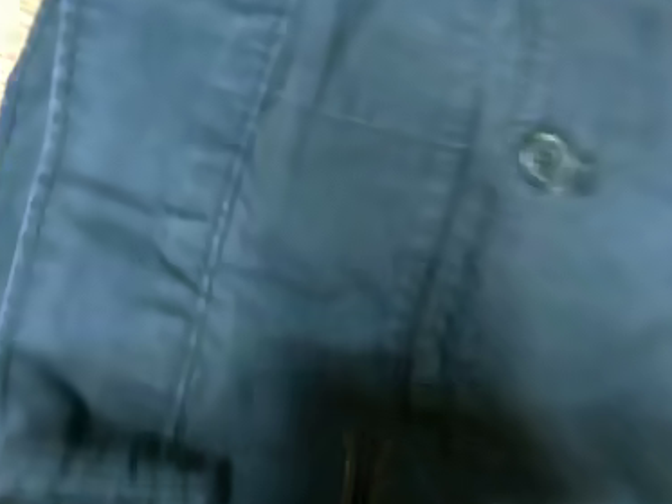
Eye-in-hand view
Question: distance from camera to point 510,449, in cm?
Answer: Looks like 18.4 centimetres.

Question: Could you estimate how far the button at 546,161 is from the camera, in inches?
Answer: Roughly 6.9 inches.

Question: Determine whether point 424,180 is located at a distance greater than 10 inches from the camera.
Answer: no

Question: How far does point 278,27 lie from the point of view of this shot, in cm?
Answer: Estimated at 14.4 centimetres.

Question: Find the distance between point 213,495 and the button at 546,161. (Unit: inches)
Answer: Just about 5.3 inches.

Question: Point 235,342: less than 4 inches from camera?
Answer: no

